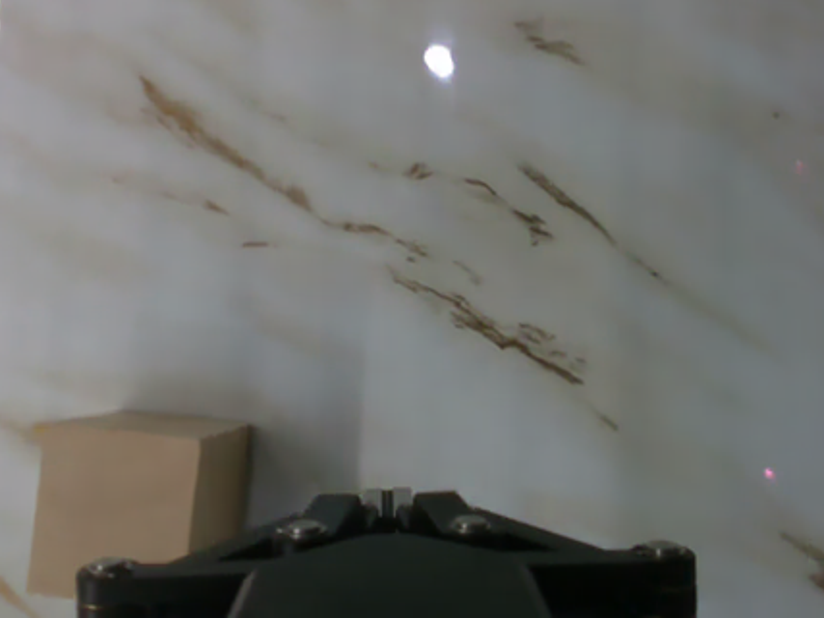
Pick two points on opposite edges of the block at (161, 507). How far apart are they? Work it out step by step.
Actual size ≈ 7.7 cm
Edge pixels: (38, 502), (246, 511)
Apparent size = √((246 − 38)² + (511 − 502)²) = 208 px
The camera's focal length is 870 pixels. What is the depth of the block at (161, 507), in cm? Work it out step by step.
Depth = focal length × actual size ÷ apparent size = 870 × 7.7 ÷ 208 = 32.2 cm
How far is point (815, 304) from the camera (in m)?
0.329
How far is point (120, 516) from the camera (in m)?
0.294
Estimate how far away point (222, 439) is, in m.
0.316
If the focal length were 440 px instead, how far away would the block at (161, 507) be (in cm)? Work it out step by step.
Depth = focal length × actual size ÷ apparent size = 440 × 7.7 ÷ 208 = 16.3 cm
